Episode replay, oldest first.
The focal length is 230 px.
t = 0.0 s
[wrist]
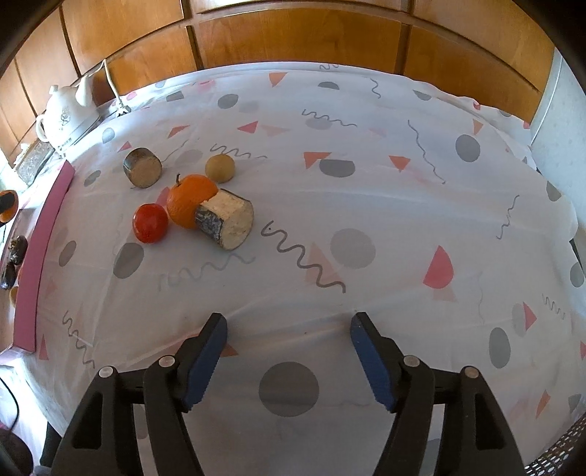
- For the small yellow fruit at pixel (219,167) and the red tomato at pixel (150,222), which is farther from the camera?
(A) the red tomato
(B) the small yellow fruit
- B
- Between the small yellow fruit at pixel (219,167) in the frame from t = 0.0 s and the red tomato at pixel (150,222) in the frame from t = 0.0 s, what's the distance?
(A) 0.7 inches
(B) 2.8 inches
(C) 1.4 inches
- B
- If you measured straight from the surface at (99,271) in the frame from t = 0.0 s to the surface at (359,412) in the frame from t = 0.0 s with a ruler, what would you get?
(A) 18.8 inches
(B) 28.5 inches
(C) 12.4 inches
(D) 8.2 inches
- D
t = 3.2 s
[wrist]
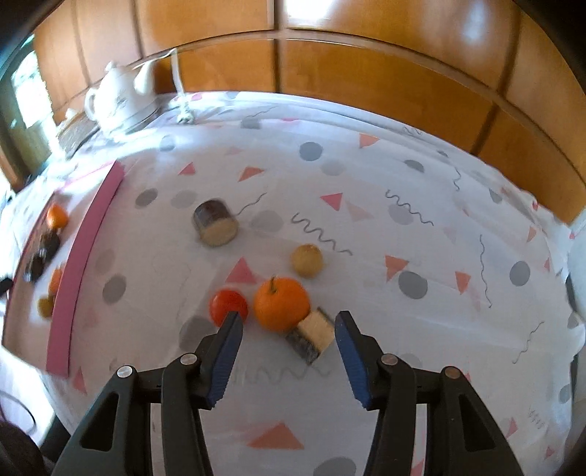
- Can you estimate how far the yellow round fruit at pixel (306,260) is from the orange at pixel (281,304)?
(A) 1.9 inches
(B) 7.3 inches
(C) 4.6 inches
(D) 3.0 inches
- A
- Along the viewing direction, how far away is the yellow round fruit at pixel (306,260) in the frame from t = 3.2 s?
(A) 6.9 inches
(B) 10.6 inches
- A
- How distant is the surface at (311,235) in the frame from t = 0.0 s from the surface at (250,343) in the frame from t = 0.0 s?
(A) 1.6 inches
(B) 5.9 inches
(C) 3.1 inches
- C
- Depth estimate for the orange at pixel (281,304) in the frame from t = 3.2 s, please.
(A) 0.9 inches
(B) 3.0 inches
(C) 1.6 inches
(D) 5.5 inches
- D
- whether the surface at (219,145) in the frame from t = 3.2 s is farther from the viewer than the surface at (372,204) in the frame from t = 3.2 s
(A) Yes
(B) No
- A
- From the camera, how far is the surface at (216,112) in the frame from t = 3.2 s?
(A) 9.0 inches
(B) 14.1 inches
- B
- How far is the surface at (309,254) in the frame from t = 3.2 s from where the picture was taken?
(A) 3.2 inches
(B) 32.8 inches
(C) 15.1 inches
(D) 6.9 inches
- D
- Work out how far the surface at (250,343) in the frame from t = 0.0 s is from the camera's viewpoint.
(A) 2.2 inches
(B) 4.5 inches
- B
